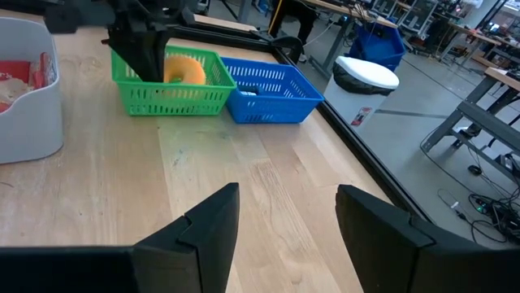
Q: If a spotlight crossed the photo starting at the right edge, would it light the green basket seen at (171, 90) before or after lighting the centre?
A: after
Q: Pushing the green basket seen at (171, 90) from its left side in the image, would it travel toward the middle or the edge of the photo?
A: the middle
